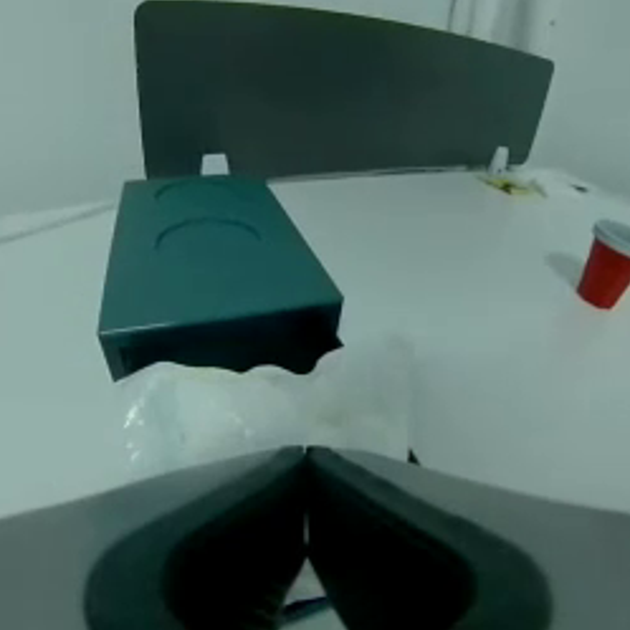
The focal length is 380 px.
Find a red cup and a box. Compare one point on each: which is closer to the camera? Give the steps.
Red cup: pixel (618, 254), depth ≈ 34.1 cm
Box: pixel (213, 277), depth ≈ 25.4 cm
Comparison: 25.4 < 34.1
Closer: box
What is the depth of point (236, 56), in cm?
45.3
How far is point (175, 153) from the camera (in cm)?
48.8
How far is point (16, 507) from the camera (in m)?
0.17
